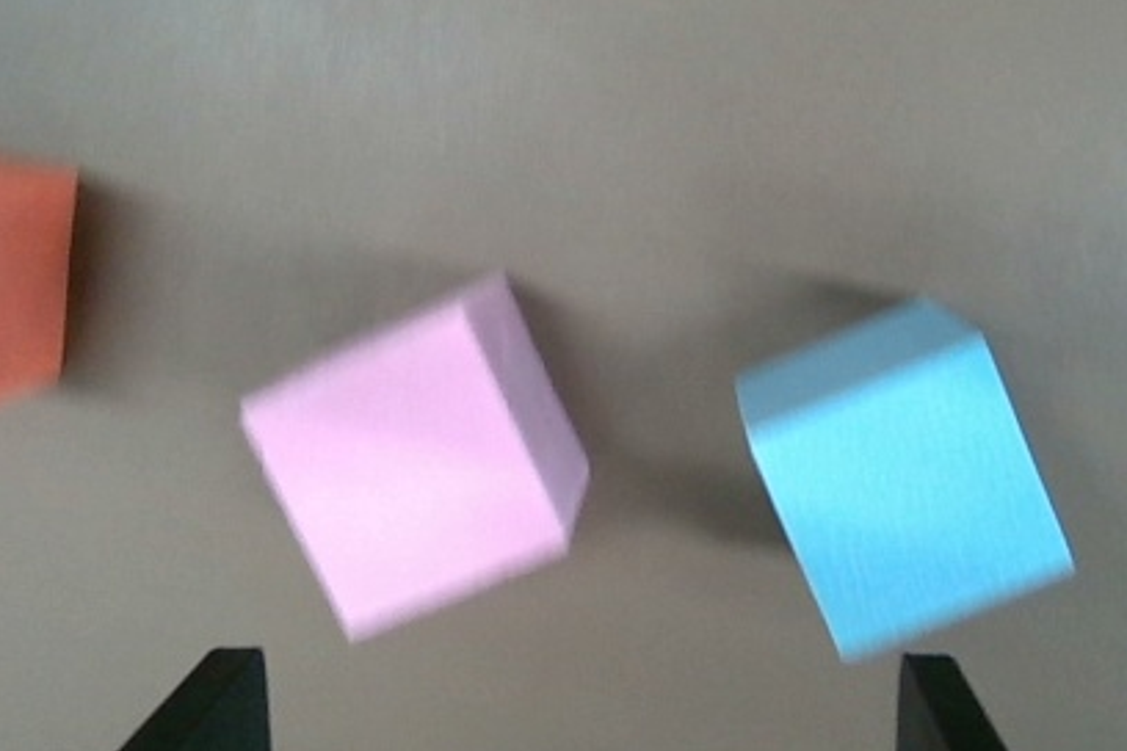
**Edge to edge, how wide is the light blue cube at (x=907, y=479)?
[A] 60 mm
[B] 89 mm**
A

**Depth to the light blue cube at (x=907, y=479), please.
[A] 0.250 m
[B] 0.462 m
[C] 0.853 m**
A

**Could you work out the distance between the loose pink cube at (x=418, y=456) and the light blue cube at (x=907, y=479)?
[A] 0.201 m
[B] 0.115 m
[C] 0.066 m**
B

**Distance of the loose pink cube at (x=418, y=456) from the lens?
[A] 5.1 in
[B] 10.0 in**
B

